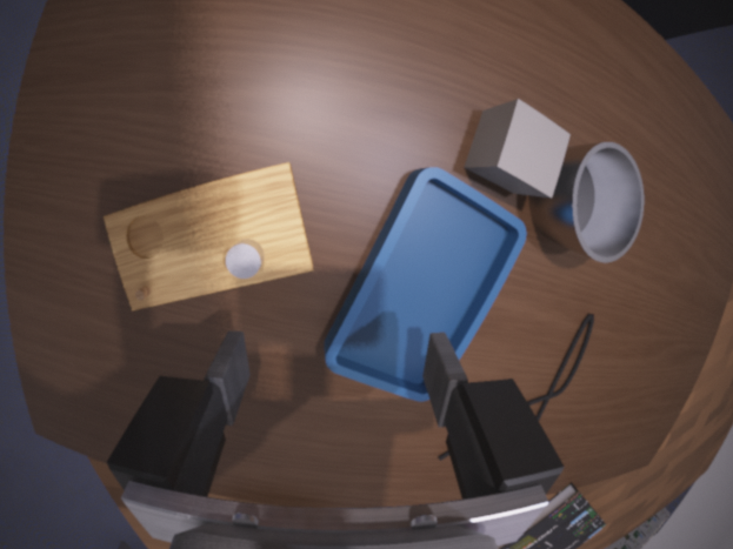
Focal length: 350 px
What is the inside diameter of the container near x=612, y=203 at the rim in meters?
0.05 m
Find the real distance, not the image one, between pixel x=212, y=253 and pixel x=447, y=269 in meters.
0.10 m
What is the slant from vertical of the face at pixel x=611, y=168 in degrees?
4 degrees
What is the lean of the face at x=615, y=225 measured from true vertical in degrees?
3 degrees
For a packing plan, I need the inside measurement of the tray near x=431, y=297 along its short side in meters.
0.05 m
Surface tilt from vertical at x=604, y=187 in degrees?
5 degrees
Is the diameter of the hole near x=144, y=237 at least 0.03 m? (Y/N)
N
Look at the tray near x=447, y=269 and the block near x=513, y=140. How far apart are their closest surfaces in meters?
0.01 m
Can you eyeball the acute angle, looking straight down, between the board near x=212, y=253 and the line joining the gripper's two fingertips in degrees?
12 degrees
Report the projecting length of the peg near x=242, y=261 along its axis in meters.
0.01 m
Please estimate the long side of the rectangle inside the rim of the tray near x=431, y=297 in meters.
0.09 m
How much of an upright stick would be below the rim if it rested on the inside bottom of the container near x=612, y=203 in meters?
0.03 m
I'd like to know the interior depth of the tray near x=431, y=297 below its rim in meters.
0.01 m
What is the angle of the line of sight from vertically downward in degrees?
18 degrees
